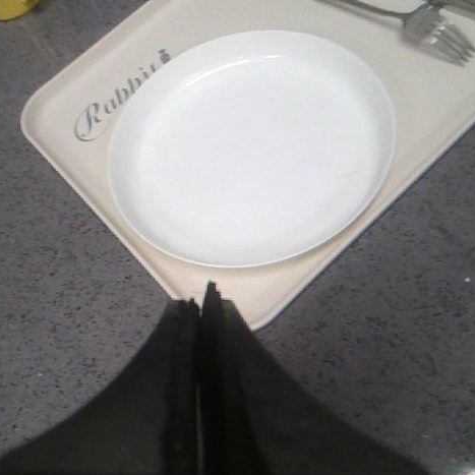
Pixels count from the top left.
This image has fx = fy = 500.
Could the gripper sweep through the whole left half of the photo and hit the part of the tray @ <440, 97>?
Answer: no
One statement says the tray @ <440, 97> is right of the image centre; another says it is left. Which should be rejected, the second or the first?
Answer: the second
